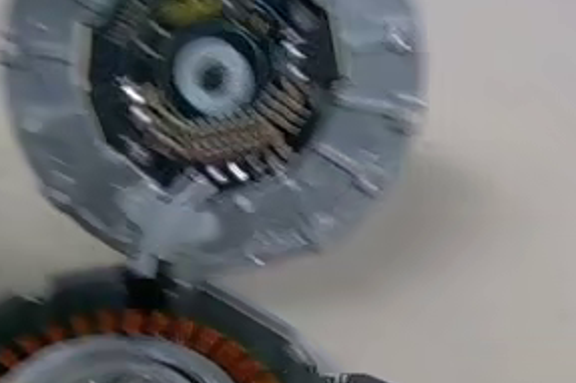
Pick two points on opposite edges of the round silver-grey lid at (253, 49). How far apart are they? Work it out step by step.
Physical span ≈ 9.0 cm
Opposite edges: (12, 114), (410, 7)
Apparent span = √((410 − 12)² + (114 − 7)²) = 412 px
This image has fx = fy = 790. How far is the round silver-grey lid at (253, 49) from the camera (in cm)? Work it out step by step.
Depth = focal length × physical span / apparent span = 790 × 9.0 / 412 = 17.3 cm
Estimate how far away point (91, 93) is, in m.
0.18
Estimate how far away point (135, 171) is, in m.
0.18
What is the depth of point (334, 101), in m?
0.17
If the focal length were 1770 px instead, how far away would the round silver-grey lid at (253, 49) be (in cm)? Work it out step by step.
Depth = focal length × physical span / apparent span = 1770 × 9.0 / 412 = 38.7 cm
